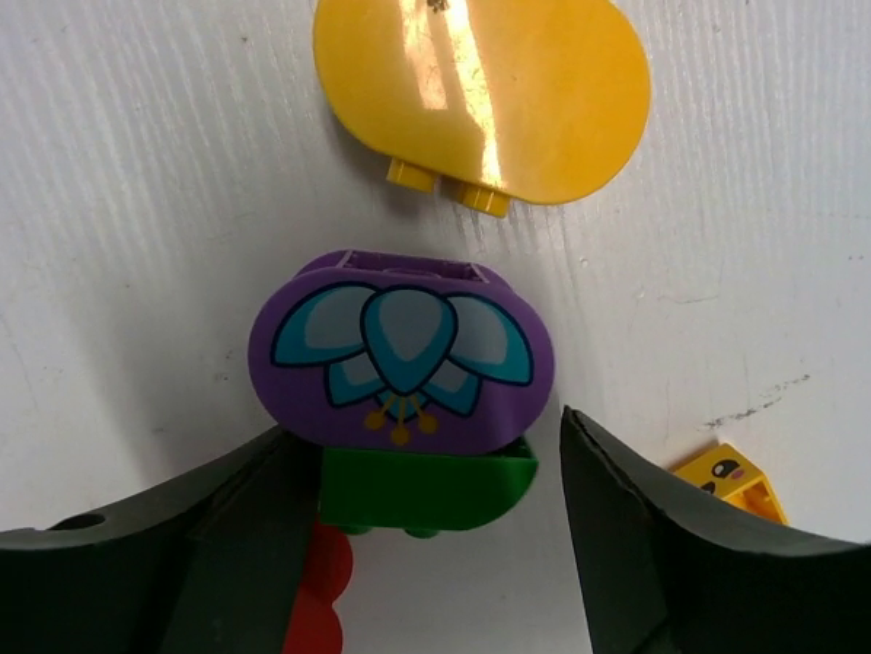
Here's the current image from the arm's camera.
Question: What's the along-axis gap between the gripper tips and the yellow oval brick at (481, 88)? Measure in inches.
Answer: About 0.8 in

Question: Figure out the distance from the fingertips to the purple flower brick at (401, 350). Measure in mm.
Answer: About 48 mm

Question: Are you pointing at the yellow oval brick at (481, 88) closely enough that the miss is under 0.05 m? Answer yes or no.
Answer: No

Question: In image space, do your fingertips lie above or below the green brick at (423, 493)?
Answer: Above

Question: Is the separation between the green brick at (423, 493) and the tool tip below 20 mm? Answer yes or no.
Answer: No

